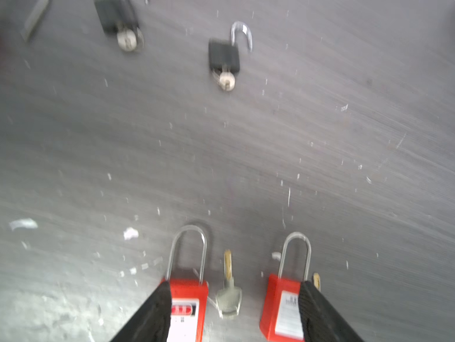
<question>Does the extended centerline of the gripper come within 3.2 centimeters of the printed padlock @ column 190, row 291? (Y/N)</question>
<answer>N.</answer>
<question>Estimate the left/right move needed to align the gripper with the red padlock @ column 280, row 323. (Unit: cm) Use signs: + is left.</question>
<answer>-3.8</answer>
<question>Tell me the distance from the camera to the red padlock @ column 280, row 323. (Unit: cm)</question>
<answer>16.6</answer>
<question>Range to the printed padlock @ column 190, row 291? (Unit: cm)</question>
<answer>15.3</answer>
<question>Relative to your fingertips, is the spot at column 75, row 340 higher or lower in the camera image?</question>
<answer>Lower.</answer>
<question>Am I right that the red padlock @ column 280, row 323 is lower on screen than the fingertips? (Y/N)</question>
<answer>Y.</answer>
